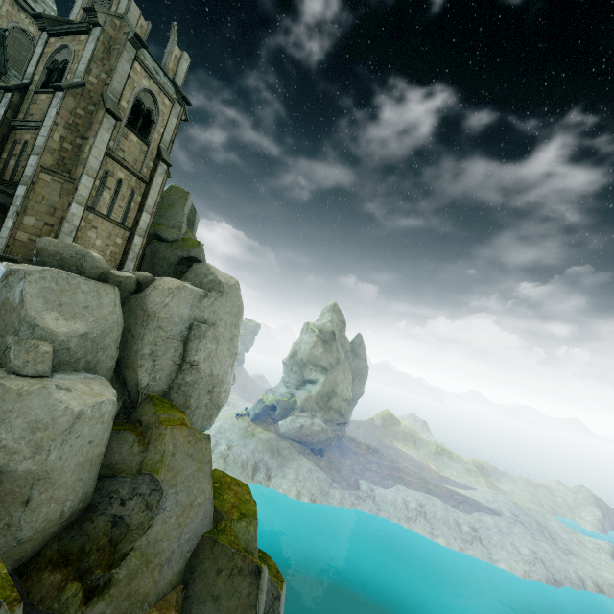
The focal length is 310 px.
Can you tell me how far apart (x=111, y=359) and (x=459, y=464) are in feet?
259

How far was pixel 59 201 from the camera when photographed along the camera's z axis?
16.0 m

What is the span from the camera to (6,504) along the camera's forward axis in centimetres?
1023

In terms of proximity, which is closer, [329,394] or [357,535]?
[357,535]

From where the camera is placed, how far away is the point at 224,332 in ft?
70.0

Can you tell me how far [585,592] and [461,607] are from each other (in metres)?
21.2

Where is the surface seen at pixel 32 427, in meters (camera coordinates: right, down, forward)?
(-9.58, 4.20, 10.70)

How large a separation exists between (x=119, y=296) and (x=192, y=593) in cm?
1429

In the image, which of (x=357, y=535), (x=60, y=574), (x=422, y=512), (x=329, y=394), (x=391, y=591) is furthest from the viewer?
(x=329, y=394)

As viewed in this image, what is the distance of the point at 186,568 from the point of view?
1424cm

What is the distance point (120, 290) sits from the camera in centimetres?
1666

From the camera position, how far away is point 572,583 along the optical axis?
133 ft

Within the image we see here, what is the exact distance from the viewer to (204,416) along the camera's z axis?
1995cm

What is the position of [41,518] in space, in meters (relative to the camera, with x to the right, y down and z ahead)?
(-9.35, 7.46, 10.82)

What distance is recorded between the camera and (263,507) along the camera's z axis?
4144 cm

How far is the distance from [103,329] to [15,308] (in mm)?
3156

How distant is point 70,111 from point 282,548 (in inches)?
1821

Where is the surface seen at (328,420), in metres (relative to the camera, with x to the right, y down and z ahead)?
(4.10, 21.58, 58.28)

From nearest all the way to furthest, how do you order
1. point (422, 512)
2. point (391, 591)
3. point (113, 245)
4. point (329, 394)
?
point (113, 245) < point (391, 591) < point (422, 512) < point (329, 394)

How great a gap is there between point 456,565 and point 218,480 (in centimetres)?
4023

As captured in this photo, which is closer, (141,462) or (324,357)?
(141,462)

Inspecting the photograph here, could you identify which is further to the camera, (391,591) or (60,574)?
(391,591)

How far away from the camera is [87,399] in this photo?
39.1 ft
